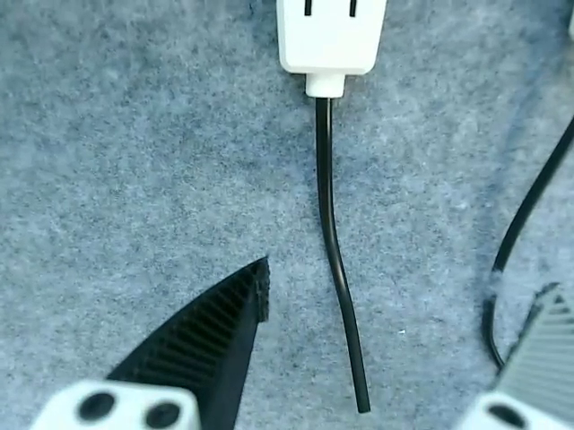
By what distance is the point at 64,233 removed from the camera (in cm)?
16.1

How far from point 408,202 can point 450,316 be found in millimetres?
60

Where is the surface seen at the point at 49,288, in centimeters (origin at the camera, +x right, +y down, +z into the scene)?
(-9.9, 3.0, 17.2)

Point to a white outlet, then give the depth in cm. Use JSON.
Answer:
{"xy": [332, 31], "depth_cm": 11.0}

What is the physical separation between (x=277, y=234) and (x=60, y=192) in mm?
83

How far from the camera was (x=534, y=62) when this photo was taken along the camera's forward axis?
132mm

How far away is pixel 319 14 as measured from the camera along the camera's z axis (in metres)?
0.108

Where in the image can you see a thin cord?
(334,260)

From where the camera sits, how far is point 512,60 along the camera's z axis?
132 millimetres

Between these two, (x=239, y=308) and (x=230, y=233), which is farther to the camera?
(x=230, y=233)

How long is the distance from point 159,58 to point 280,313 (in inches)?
4.35

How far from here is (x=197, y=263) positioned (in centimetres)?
16.6

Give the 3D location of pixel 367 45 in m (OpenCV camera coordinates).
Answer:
(0.023, -0.047, 0.112)

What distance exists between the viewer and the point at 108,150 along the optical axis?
0.479 feet

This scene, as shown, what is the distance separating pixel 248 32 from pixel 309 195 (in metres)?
0.059

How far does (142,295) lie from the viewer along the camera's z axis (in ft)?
0.568

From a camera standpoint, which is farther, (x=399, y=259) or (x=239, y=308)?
(x=399, y=259)

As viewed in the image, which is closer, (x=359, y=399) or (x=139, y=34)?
(x=139, y=34)

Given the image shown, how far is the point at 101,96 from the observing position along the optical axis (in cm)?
13.8
